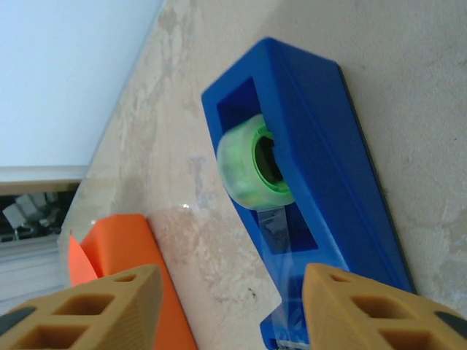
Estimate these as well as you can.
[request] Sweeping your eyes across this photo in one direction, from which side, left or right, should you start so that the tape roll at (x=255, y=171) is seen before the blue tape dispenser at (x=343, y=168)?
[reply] left
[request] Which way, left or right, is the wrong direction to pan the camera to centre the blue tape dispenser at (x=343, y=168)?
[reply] left
